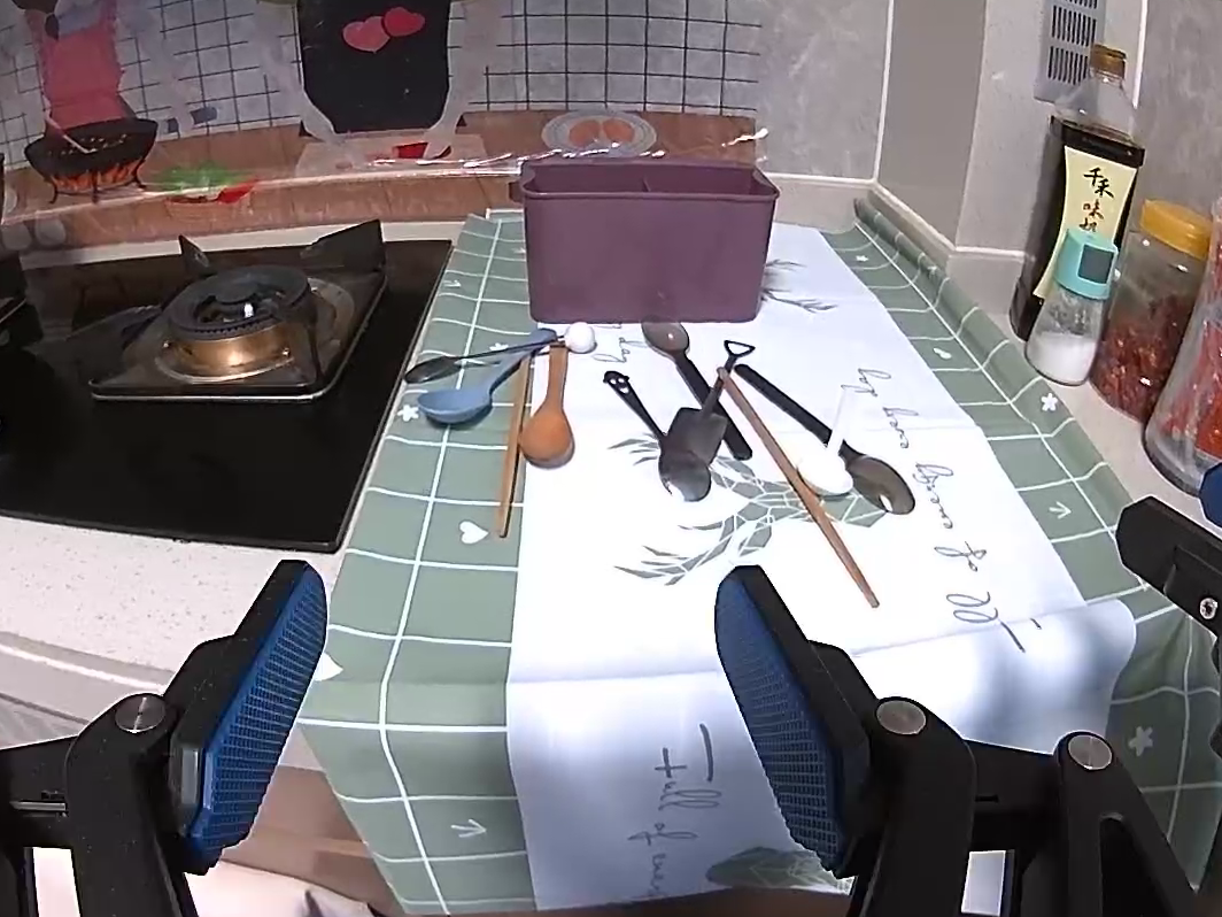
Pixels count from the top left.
Suppose the robot picks up the blue spoon located at column 454, row 403, then the metal spoon located at column 664, row 337. Which way does its hand move between the picks, left or right?
right
If you sort the blue spoon located at column 454, row 403 and the metal spoon located at column 664, row 337 by x ascending, which is at index 0, the metal spoon located at column 664, row 337 or the blue spoon located at column 454, row 403?
the blue spoon
